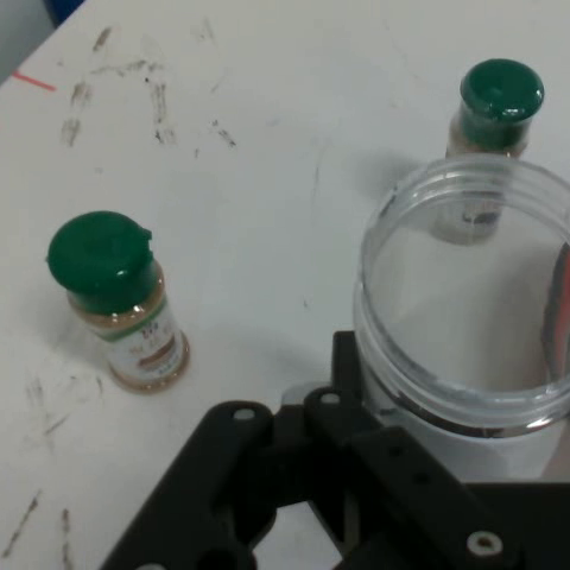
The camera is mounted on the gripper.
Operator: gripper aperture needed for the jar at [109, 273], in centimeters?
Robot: roughly 3.5 centimeters
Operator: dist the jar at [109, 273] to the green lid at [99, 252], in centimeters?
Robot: roughly 1.0 centimeters
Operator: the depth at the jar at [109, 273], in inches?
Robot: roughly 10.6 inches
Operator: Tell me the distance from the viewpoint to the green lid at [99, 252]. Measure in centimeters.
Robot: roughly 27.2 centimeters
